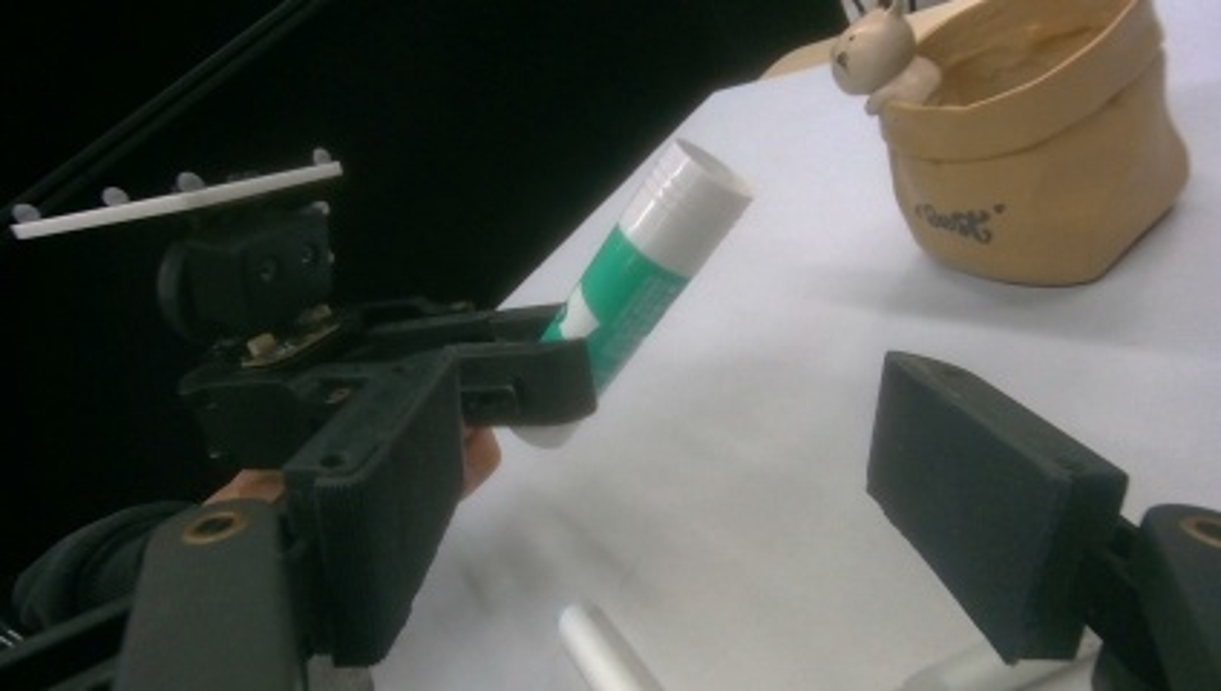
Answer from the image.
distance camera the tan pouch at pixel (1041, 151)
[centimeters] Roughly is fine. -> approx. 18 centimeters
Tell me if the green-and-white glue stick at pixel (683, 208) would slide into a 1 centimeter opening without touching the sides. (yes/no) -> no
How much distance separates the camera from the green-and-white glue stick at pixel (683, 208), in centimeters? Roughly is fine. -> approx. 16 centimeters
